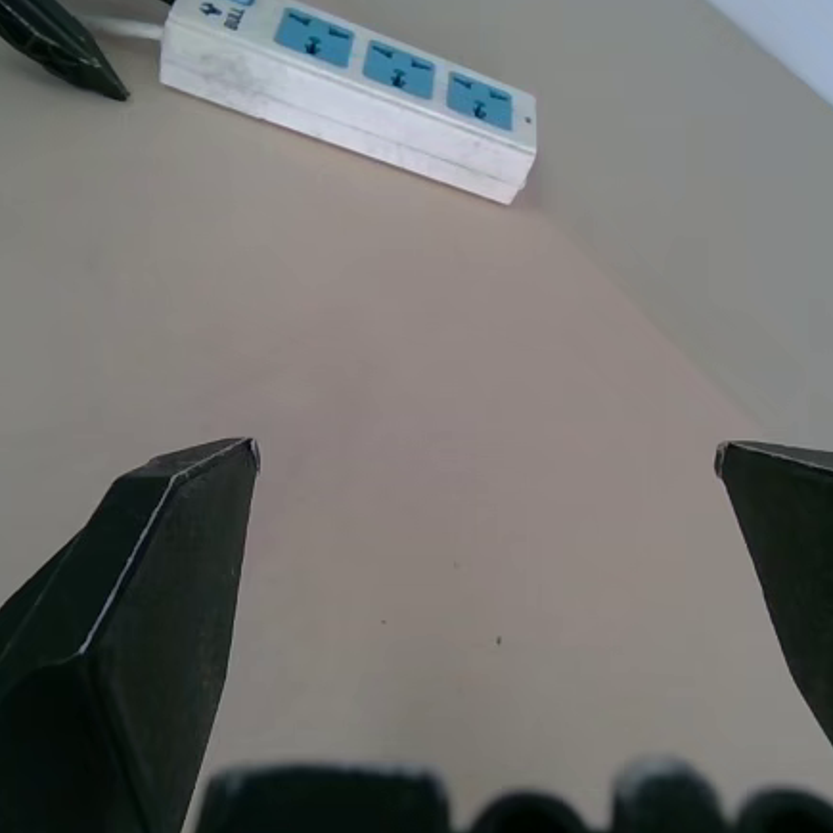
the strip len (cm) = 16.7
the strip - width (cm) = 5.8
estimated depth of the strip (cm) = 32.5
